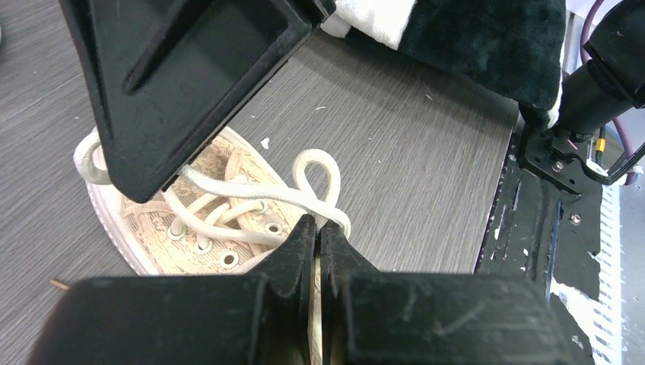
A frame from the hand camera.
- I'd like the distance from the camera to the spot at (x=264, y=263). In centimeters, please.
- About 9.1 cm
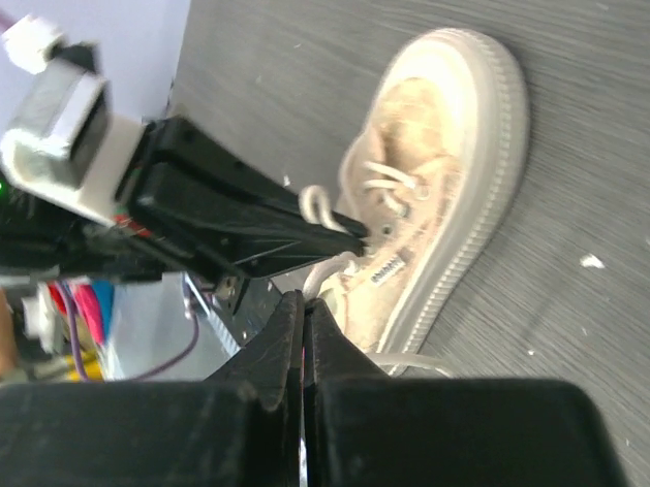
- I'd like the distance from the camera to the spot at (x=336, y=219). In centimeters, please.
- About 25.3 cm
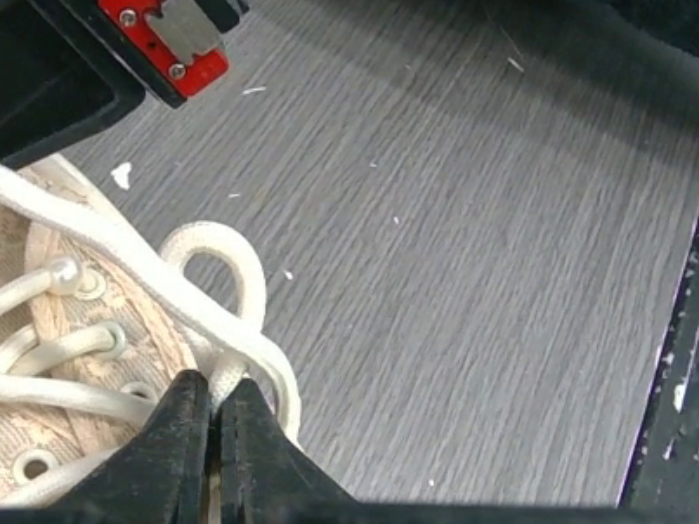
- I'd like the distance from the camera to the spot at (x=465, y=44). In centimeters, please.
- About 33.5 cm
